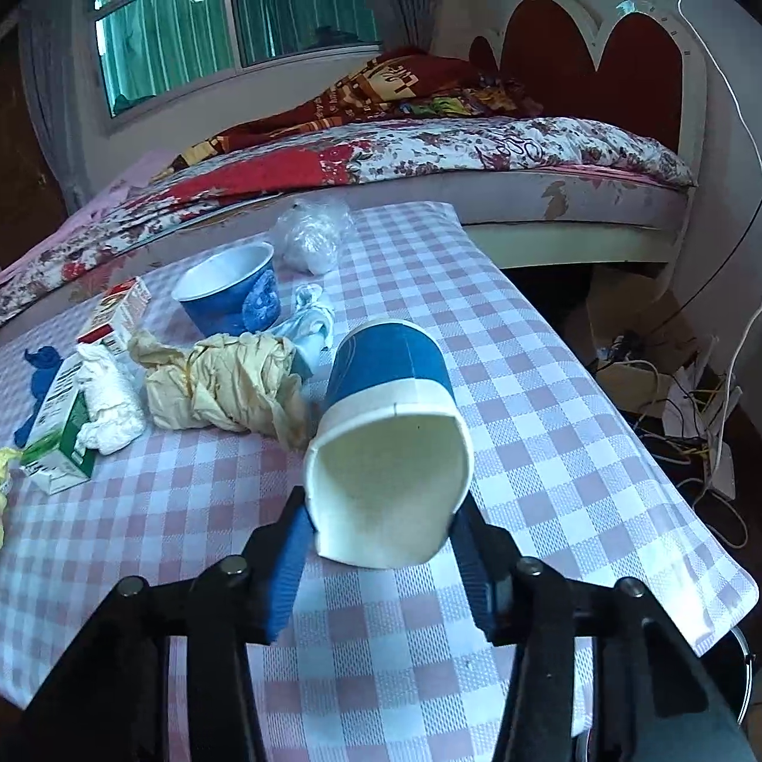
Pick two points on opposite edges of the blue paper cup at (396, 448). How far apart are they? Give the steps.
Physical size ≈ 4.7 cm
Edge pixels: (319, 426), (472, 470)
Size in the image = √((472 − 319)² + (470 − 426)²) = 159 px
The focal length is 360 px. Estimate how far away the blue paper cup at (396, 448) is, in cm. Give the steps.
Distance = focal length × physical size ÷ size in the image = 360 × 4.7 ÷ 159 = 10.6 cm
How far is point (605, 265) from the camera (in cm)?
70.9
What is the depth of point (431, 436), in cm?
10.4
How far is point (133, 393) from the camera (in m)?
0.209
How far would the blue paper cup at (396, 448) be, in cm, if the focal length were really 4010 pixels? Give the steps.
Distance = focal length × physical size ÷ size in the image = 4010 × 4.7 ÷ 159 = 118.5 cm
